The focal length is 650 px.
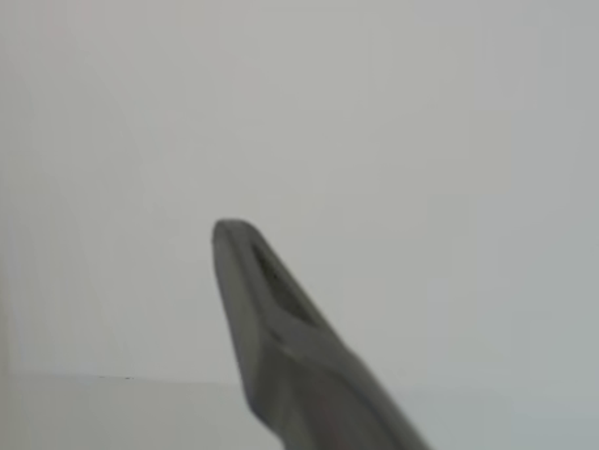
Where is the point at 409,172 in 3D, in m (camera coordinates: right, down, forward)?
(0.094, -0.048, 0.638)

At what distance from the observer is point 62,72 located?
0.554 metres

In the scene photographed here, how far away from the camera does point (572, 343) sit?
30.34 inches

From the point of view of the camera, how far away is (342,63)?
22.54 inches

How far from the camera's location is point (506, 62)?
22.80 inches

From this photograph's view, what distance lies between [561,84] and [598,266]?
200 millimetres

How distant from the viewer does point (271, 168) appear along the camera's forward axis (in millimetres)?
627

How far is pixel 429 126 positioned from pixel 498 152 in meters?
0.065

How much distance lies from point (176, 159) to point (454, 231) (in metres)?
0.267

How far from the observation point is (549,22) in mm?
562

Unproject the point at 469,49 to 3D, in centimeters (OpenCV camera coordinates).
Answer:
(13.3, -14.3, 57.2)

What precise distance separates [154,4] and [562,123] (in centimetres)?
35.3

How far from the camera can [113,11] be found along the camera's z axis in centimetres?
52.9

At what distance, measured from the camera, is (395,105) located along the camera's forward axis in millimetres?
597

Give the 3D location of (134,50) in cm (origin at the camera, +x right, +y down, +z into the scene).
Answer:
(-14.0, -15.3, 55.1)

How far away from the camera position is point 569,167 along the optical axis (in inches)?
25.31
